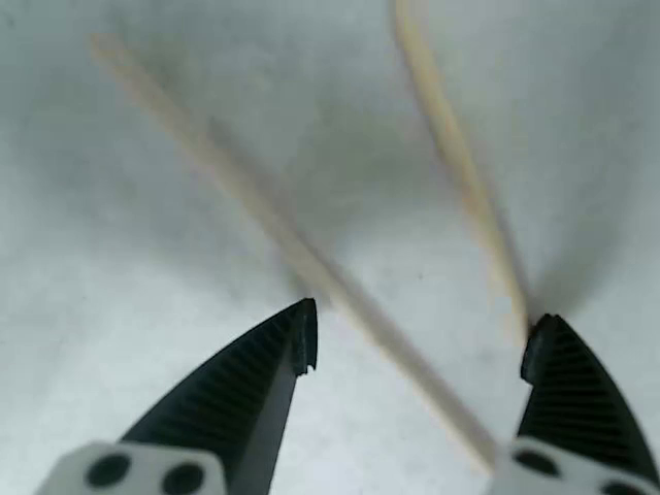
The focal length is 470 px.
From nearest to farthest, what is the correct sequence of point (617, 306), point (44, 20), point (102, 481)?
point (102, 481) → point (44, 20) → point (617, 306)

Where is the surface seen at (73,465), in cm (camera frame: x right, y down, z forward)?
(-3.9, 3.5, 7.3)

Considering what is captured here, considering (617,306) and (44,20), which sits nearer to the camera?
(44,20)

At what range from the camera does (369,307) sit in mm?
143

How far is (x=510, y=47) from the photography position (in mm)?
110

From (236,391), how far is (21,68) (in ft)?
0.30

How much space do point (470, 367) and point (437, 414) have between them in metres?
0.02

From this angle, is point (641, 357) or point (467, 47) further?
point (641, 357)

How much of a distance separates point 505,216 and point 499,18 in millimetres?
50

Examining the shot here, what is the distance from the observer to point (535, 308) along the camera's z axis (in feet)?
0.47

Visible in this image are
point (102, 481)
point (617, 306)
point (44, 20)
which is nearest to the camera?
point (102, 481)

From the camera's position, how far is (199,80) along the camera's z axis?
114mm

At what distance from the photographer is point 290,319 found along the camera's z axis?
122mm

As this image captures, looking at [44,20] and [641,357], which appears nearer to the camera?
[44,20]

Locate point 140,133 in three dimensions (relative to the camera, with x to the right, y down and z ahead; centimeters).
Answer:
(-4.7, -2.7, 12.0)

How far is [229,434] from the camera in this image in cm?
8.5

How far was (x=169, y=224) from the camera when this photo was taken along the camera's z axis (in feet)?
0.43

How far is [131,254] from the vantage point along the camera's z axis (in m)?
0.14

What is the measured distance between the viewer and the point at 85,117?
0.387 feet

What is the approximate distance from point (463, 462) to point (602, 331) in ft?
0.23

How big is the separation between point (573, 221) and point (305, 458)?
0.402ft

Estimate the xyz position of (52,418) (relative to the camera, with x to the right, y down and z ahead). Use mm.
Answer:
(-96, 63, 166)
